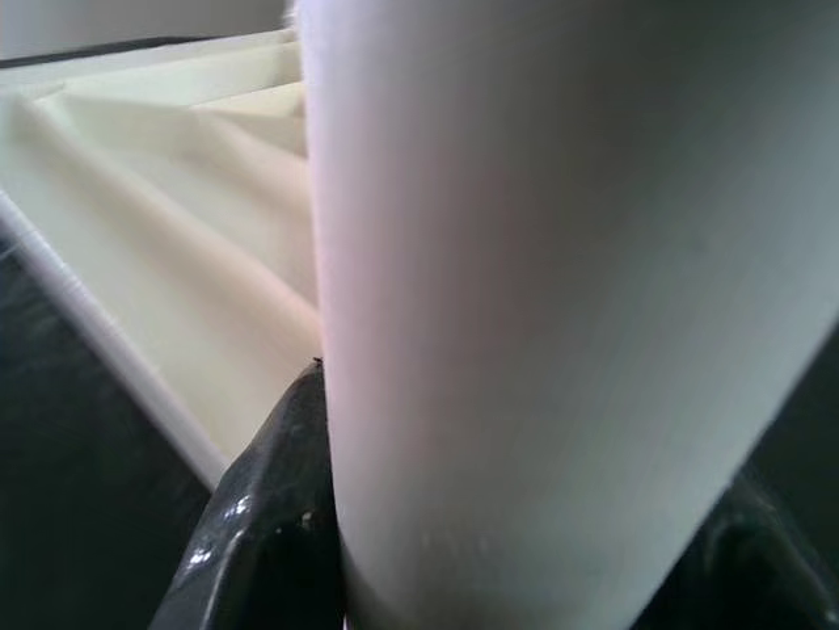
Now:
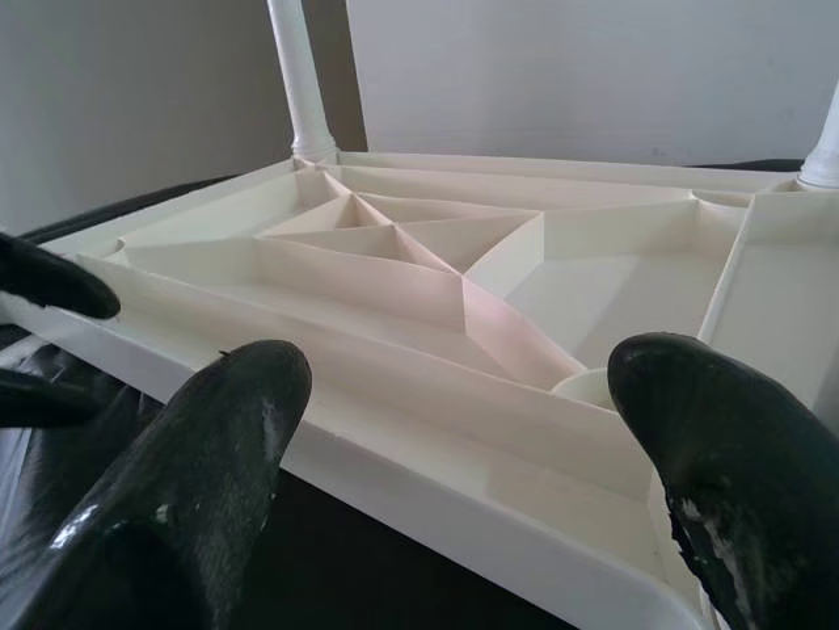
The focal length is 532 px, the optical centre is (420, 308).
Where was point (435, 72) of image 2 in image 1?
out of view
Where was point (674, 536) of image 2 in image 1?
on the gripper
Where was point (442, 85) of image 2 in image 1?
out of view
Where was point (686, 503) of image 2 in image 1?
on the gripper
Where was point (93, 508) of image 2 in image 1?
on the gripper
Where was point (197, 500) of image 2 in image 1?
on the gripper
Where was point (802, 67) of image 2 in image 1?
out of view
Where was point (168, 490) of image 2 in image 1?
on the gripper
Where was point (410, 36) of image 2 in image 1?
out of view
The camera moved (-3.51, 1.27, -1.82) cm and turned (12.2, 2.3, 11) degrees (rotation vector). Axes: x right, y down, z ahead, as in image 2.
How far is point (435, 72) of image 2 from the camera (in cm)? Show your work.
In image 1: out of view, so can't triangulate
Depth by eye ≈ 54.5 cm
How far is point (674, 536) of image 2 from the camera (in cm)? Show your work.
In image 1: it moves with the camera, so can't triangulate
Depth by eye ≈ 8.0 cm
